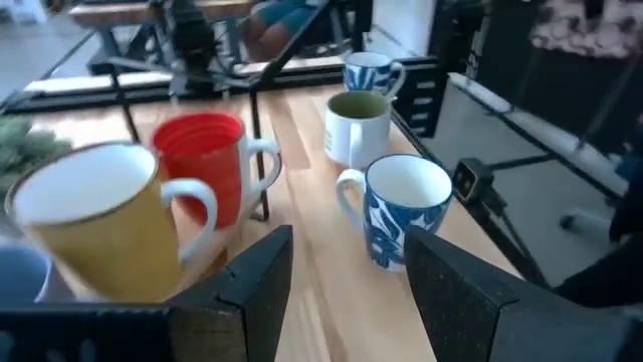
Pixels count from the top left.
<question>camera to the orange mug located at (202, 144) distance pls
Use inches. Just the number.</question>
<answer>13.4</answer>
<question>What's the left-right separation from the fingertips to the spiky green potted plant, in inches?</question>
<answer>left by 13.1</answer>
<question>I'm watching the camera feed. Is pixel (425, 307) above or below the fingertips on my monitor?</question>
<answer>below</answer>
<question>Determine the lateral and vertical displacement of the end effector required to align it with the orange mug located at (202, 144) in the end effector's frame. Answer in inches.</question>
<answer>left by 5.4 / down by 0.9</answer>
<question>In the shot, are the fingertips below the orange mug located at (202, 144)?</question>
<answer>yes</answer>
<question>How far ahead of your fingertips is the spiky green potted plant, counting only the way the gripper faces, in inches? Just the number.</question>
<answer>9.8</answer>
